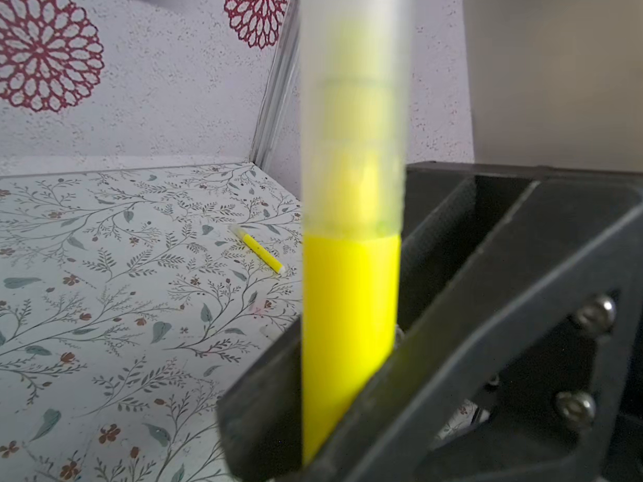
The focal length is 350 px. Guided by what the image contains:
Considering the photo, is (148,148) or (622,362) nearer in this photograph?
(622,362)

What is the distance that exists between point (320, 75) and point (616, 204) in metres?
0.059

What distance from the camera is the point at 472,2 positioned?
3.30 inches

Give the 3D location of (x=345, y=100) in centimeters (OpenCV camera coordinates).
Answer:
(0.3, -1.7, 4.5)

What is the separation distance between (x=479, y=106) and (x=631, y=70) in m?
0.034

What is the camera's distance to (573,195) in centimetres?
6.7

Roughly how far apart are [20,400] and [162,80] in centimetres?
55.4

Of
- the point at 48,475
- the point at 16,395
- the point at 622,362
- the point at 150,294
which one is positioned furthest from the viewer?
the point at 150,294

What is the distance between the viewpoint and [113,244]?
1.722 ft

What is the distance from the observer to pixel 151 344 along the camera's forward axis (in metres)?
0.421

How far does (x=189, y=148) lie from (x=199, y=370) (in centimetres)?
54.2

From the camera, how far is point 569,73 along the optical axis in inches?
3.09

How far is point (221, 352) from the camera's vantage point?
0.444 m

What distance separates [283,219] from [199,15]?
385mm

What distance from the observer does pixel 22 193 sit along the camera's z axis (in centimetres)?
54.2

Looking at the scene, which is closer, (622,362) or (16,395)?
(622,362)

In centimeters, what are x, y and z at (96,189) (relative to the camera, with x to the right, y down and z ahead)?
(-36.8, -7.8, 61.1)

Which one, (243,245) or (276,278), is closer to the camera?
(276,278)

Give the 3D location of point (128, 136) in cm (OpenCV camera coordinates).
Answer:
(-36.6, -18.7, 70.5)

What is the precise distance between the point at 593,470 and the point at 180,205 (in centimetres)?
67.3

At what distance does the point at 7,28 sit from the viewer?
50.9 centimetres

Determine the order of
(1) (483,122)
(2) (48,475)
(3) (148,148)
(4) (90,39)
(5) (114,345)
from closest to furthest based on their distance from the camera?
(1) (483,122)
(2) (48,475)
(5) (114,345)
(4) (90,39)
(3) (148,148)

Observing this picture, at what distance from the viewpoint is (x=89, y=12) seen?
0.562 meters
